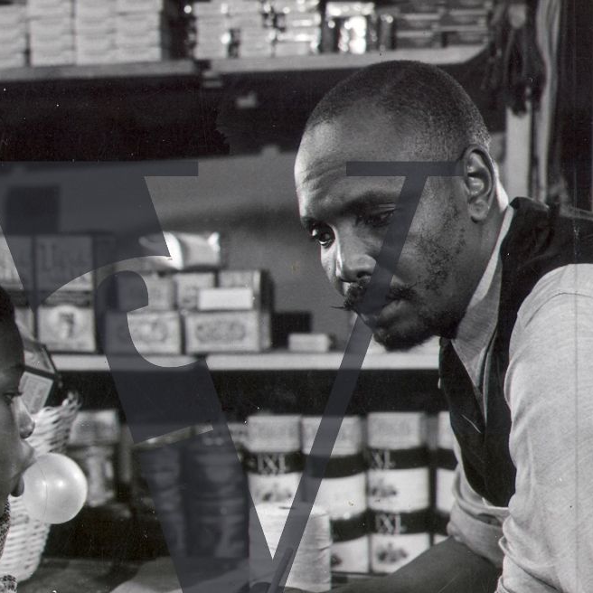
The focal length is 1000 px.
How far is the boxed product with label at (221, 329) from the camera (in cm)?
191.0
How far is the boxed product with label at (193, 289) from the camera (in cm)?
191.7
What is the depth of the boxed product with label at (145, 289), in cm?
194.0
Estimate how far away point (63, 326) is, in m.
1.969
